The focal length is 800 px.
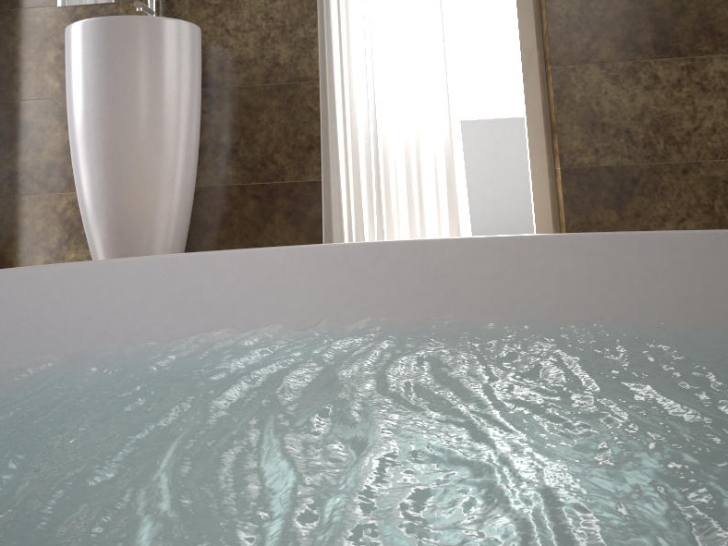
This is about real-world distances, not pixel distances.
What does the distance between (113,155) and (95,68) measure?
0.28m

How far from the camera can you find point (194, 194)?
9.48 feet

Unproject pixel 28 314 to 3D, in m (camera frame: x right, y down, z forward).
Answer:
(-0.49, 0.06, 1.19)

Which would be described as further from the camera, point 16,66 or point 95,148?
point 16,66

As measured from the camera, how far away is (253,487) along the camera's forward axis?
2.17 ft

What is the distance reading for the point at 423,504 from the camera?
62cm

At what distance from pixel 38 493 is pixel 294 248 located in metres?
0.87

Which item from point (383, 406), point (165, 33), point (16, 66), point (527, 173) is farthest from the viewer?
point (527, 173)

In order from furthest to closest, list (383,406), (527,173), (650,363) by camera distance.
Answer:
(527,173)
(650,363)
(383,406)

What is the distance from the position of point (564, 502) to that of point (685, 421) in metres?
0.25

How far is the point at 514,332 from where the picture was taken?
4.13 feet

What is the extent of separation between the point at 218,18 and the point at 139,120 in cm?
61

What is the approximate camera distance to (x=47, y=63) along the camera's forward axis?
2890 mm

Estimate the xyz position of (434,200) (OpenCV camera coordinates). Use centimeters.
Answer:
(24, -25, 278)

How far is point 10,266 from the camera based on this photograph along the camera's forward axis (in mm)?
2970

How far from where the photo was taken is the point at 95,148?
8.12 ft

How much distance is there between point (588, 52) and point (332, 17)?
0.91 m

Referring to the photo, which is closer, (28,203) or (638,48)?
(638,48)

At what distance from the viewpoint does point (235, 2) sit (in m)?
2.81

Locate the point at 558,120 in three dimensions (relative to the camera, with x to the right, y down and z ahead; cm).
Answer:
(68, -52, 276)

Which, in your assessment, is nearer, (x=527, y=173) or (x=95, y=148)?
(x=95, y=148)

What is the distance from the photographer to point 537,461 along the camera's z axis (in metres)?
0.66

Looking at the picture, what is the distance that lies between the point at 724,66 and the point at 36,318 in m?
2.41
